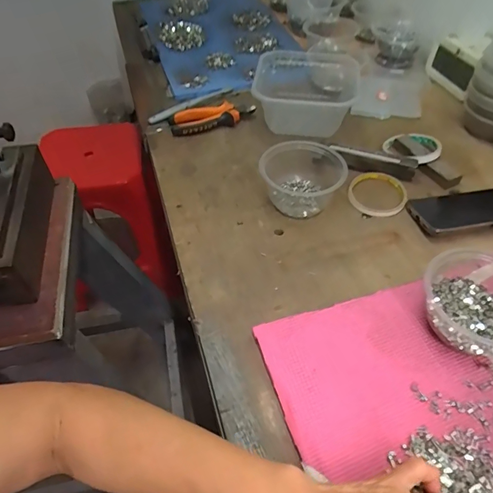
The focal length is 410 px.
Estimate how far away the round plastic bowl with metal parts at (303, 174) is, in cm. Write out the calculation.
Edge pixels: (259, 172), (347, 172)
Physical size across the view ≈ 12.6 cm
Apparent size = 347 - 259 = 88 px
Distance = focal length × physical size / apparent size = 410 × 12.6 / 88 = 58.7 cm
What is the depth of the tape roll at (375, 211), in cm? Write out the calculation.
Edge pixels: (347, 194), (407, 194)
Physical size across the view ≈ 8.7 cm
Apparent size = 407 - 347 = 60 px
Distance = focal length × physical size / apparent size = 410 × 8.7 / 60 = 59.4 cm
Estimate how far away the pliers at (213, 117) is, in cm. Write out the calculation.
Edge pixels: (169, 125), (256, 108)
Physical size across the view ≈ 15.4 cm
Apparent size = √((256 - 169)² + (125 - 108)²) = 89 px
Distance = focal length × physical size / apparent size = 410 × 15.4 / 89 = 70.9 cm
